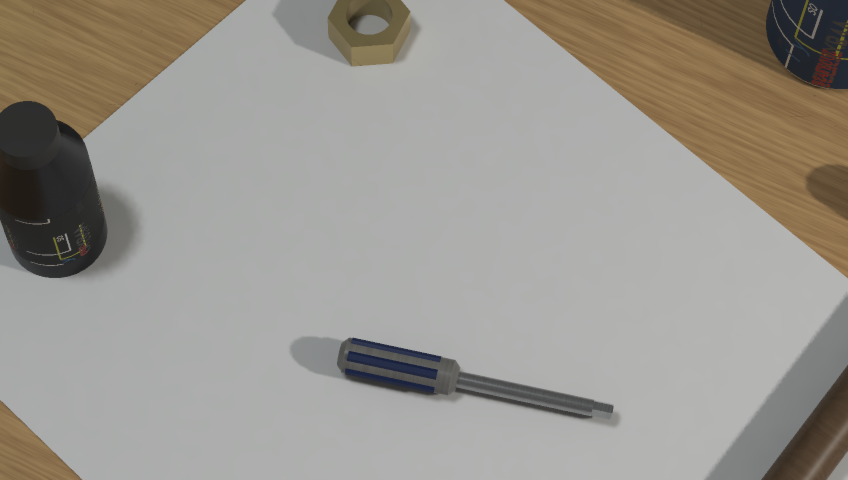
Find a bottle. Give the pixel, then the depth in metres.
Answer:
(48, 193), 1.018 metres

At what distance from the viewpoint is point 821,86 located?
1.143 metres

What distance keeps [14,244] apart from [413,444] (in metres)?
0.223

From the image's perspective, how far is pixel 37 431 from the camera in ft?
3.464

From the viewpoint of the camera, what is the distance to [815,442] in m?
1.033

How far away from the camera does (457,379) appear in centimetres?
105.7

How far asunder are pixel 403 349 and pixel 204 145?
16.3 centimetres

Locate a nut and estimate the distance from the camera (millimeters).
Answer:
(372, 44), 1131 millimeters

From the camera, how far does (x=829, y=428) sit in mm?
1036

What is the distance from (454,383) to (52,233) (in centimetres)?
21.0

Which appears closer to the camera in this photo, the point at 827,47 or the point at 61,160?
the point at 61,160

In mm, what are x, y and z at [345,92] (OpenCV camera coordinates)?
(-42, -79, 1142)

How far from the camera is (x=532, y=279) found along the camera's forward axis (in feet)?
3.596

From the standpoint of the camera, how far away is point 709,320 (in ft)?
3.569

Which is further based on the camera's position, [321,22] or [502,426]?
[321,22]

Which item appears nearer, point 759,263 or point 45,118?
point 45,118

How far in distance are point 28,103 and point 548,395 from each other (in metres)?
0.288

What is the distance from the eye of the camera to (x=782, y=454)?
3.403 feet

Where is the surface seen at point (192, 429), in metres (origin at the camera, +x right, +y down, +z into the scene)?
(-0.114, 0.094, 1.058)
